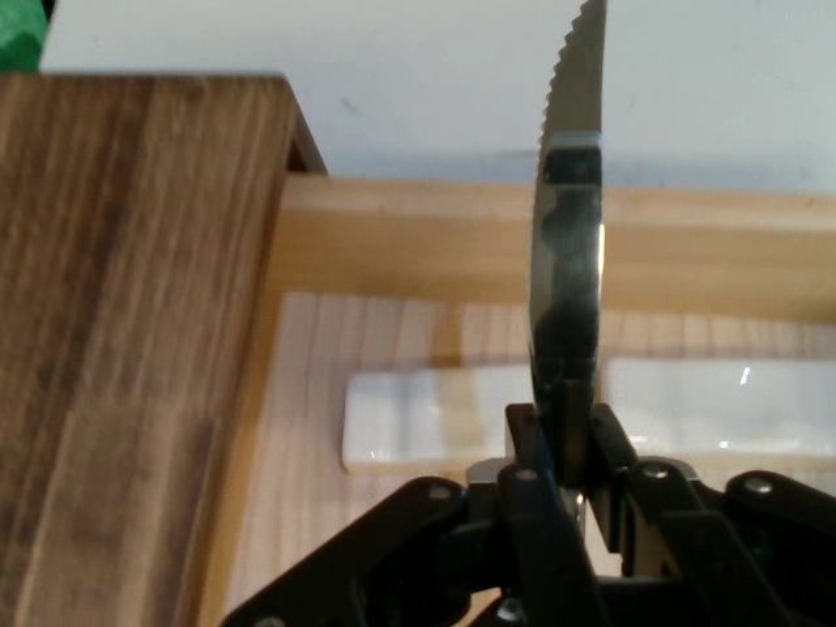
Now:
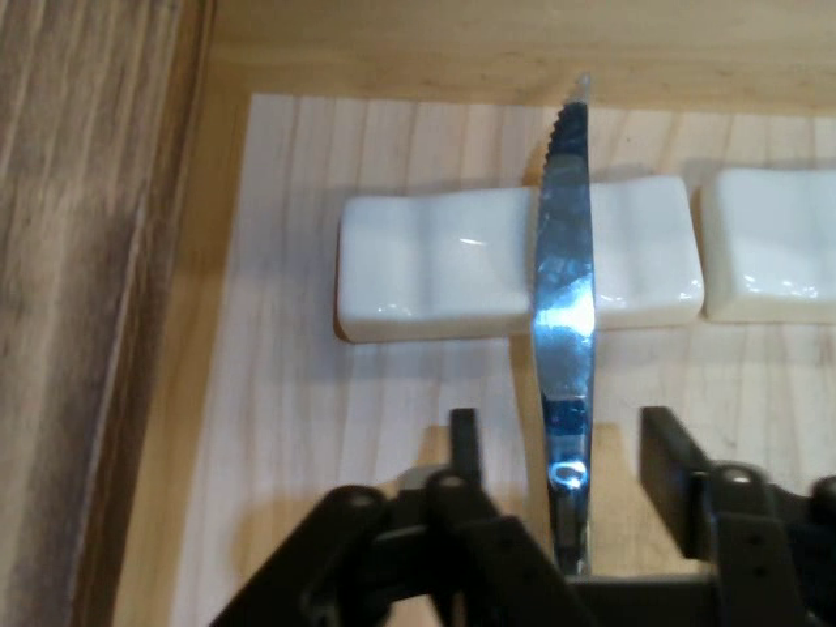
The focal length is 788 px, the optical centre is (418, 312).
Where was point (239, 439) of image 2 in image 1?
[270, 546]
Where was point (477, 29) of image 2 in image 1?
[437, 266]
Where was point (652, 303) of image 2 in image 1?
hidden
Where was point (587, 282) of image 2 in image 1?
hidden
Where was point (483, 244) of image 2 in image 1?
[443, 409]
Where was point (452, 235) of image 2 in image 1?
[422, 401]
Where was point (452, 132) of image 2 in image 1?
[427, 321]
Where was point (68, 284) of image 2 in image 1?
[174, 461]
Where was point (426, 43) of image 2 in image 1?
[404, 272]
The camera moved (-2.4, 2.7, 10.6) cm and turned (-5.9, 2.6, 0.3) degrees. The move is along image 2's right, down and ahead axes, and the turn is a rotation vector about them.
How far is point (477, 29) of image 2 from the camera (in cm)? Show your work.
Match in image 1: (437, 266)
Lens distortion: small
With the camera's turn undone = (437, 266) rotated by (5.9, -2.6, -0.3) degrees = (401, 184)
Shift in y = 184 - 29 = 155 px
Pixels from centre = 184 - 312 = -128 px
Depth = (focal length * move down - pixels from centre * move ahead) / shift = (788 * 2.7 - (-128) * 10.6) / 155 = (2127.6 - (-1356.8)) / 155 = 3484.4 / 155 = 22.5 cm
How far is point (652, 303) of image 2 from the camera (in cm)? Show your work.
Match in image 1: hidden, so can't triangulate
Estimated depth: about 23.1 cm
